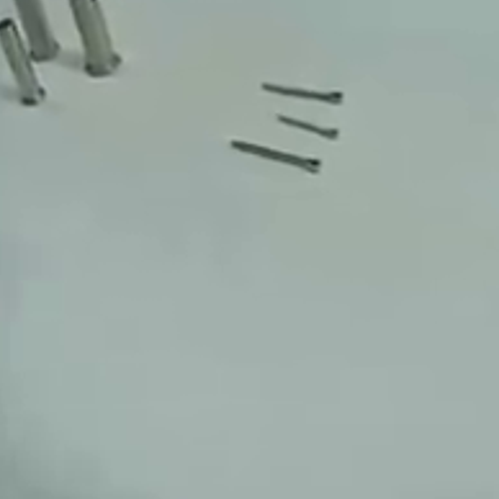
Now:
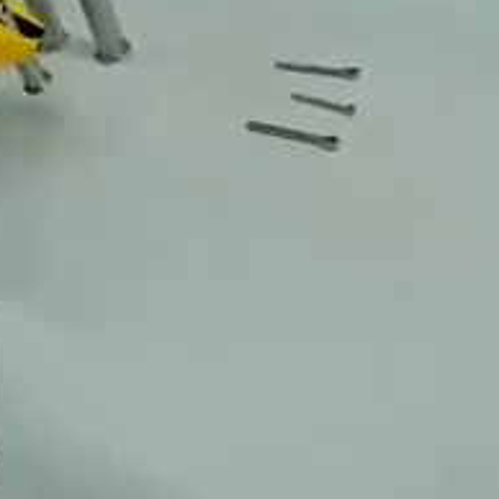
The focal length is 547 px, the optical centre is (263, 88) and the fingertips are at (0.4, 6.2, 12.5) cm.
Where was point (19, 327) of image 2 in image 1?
[6, 329]
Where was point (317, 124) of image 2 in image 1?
[301, 146]
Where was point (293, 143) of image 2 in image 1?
[277, 163]
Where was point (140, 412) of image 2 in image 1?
[127, 418]
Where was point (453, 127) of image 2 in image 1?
[434, 152]
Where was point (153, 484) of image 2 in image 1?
[141, 489]
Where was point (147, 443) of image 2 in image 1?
[135, 448]
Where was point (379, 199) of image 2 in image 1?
[359, 220]
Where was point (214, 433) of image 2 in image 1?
[199, 440]
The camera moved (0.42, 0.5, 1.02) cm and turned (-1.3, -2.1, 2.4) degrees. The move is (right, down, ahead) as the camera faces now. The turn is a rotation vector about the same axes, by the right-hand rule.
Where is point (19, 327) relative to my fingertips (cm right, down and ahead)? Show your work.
Same point in image 1: (6, 329)
Lens distortion: too large to triangulate
Depth ≈ 21.7 cm
Right of the camera ≈ -11.3 cm
Down from the camera ≈ 11.0 cm
From the fingertips = (right, down, depth) - fingertips = (-11.3, 11.0, 21.7) - (0.4, 6.2, 12.5) = (-11.7, 4.8, 9.2) cm
Would the fingertips close on that exact spot? no
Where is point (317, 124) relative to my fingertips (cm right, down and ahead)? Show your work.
Same point in image 1: (301, 146)
Lens distortion: small
Corrected for the turn = (301, 146) rotated by (1.3, 2.1, -2.4) degrees = (323, 132)
Shift in y = 132 - 124 = 8 px, too small to triangulate
Depth ≈ 29.5 cm
Right of the camera = (x - centre x) · depth / focal length = (317 - 263) · 29.5 / 547 = 2.9 cm
Down from the camera = (y - centre y) · depth / focal length = (124 - 88) · 29.5 / 547 = 1.9 cm
From the fingertips = (right, down, depth) - fingertips = (2.9, 1.9, 29.5) - (0.4, 6.2, 12.5) = (2.5, -4.3, 17.0) cm
Would the fingertips close on that exact spot? no
